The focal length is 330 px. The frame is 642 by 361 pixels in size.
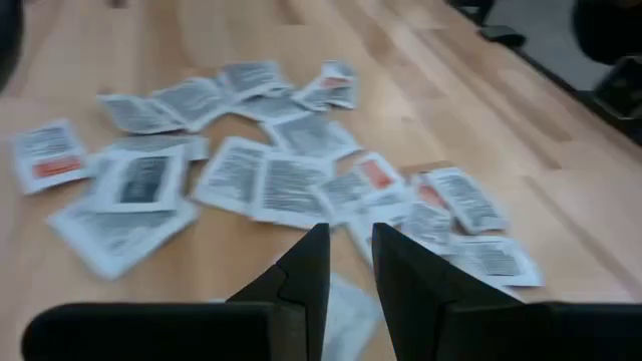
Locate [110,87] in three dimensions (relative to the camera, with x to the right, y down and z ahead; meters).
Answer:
(-0.160, -0.072, 0.243)

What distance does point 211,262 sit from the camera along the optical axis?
6.35 inches

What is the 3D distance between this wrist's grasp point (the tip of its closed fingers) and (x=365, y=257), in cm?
6.5

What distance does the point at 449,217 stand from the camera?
0.194 meters

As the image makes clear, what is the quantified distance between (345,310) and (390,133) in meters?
0.142

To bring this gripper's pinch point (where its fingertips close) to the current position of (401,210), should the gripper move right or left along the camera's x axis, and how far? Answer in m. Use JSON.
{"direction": "right", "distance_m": 0.036}

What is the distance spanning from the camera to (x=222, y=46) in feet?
0.995

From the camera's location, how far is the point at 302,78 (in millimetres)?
283

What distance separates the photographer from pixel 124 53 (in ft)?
0.907

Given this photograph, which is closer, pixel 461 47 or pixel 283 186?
pixel 283 186

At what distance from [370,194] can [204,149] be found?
0.109 meters

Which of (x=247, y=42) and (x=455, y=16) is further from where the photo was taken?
(x=455, y=16)

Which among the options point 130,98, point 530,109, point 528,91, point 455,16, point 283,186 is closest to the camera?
point 283,186

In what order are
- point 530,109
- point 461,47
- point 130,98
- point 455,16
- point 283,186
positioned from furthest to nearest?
point 455,16
point 461,47
point 530,109
point 130,98
point 283,186

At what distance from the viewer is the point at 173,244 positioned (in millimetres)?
165

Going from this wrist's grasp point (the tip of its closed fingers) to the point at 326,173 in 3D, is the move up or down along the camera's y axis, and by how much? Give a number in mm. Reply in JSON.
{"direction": "up", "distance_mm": 25}

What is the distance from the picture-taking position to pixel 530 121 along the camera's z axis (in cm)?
28.3

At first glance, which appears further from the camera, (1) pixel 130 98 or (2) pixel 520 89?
(2) pixel 520 89

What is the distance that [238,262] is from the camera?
0.535ft

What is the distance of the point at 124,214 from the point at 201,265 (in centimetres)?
5.0

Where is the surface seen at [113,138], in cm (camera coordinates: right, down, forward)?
(-13.5, -2.9, 20.8)

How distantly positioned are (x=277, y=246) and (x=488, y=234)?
125mm

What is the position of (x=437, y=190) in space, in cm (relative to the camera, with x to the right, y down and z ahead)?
(7.4, 0.4, 21.0)

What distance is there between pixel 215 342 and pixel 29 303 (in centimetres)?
15.7

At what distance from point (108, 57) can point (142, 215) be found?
0.180m

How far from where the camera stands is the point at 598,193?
0.231 metres

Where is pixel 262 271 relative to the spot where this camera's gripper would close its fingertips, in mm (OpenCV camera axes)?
(-40, 25, 52)
